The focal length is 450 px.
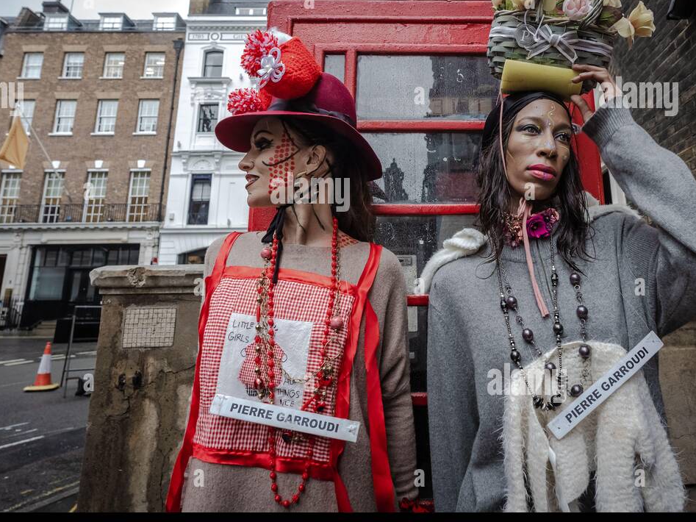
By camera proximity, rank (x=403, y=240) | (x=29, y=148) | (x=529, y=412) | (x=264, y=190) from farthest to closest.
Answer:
(x=29, y=148) > (x=403, y=240) > (x=264, y=190) > (x=529, y=412)

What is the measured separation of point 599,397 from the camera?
1.42 m

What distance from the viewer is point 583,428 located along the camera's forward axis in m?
1.49

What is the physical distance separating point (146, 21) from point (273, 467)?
30.0 m

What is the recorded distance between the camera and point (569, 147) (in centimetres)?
167

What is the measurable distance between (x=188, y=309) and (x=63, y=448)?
4.06 meters

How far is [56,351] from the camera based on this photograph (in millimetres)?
13461

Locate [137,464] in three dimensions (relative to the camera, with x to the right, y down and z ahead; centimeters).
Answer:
(-105, 101, 225)

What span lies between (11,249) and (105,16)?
13.3m

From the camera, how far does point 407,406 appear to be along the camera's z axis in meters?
1.69

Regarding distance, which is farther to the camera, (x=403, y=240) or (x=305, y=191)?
(x=403, y=240)

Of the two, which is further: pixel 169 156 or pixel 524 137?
pixel 169 156

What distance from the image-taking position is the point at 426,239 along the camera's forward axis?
2.22m

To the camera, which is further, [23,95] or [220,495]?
[23,95]

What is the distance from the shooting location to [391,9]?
2.29 m

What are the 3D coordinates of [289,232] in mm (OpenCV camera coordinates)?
(-240, -118, 1815)

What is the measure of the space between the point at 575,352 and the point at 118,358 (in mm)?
2032

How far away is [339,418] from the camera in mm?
1497

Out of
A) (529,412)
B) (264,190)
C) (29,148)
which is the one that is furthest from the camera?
(29,148)

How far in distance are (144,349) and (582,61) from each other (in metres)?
2.31

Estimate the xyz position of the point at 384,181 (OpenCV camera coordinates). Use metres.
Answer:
(0.18, -0.40, 2.23)

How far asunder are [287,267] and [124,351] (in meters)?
1.15

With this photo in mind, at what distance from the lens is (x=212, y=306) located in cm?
165
